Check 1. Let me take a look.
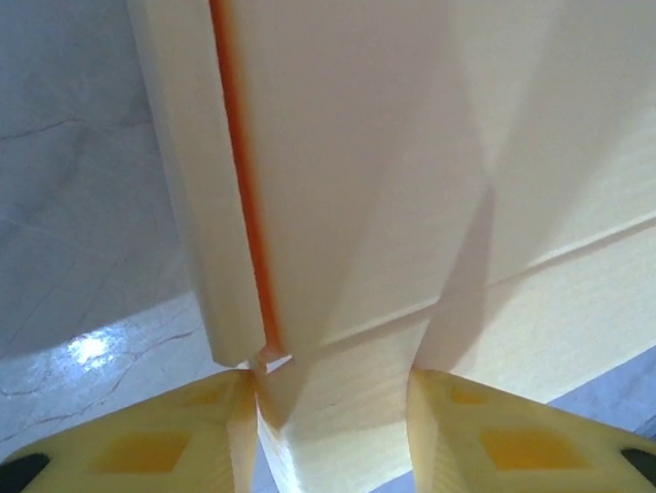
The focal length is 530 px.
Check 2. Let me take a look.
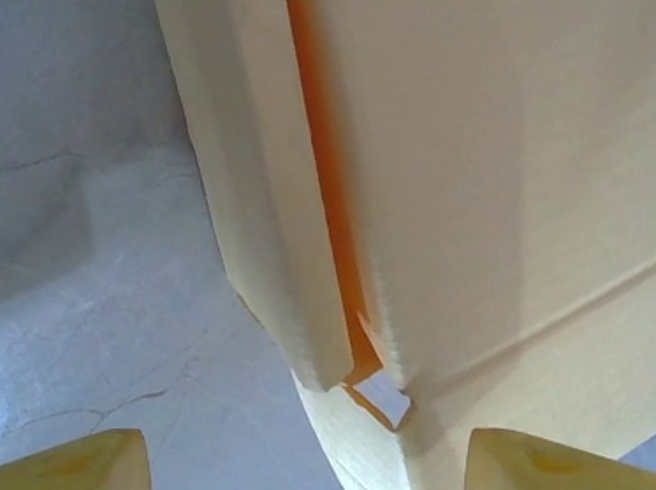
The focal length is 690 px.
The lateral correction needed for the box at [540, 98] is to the right.
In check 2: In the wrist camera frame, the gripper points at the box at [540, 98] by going up.
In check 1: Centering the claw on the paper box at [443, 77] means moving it 1.6 cm to the right and 5.5 cm up.
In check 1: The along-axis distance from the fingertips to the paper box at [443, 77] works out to 0.6 cm.
